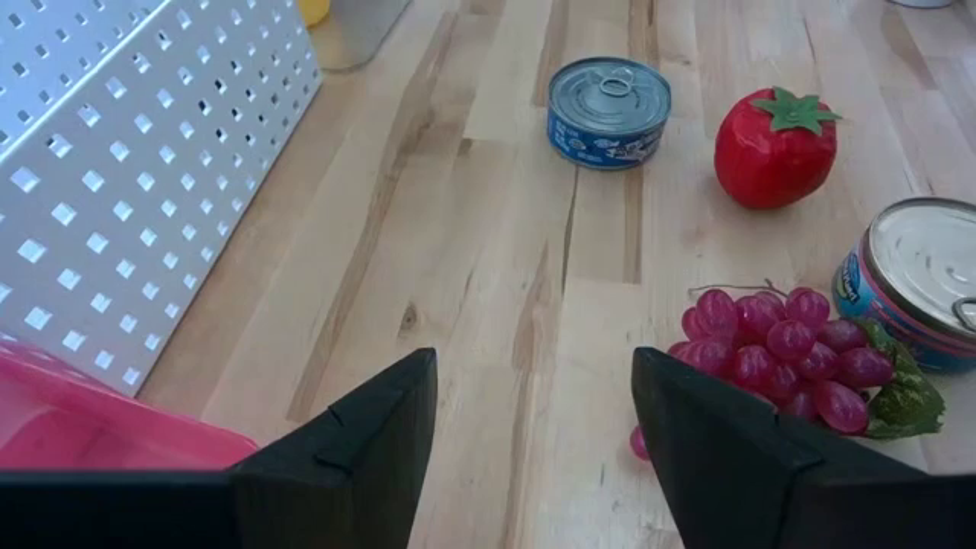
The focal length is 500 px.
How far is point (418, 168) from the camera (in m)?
0.348
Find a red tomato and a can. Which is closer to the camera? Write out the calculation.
Red tomato: pixel (773, 147), depth ≈ 27.2 cm
Can: pixel (607, 90), depth ≈ 32.5 cm
Depths: 27.2 < 32.5
Closer to the camera: red tomato
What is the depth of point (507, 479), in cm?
22.9
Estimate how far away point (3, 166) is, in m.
0.184
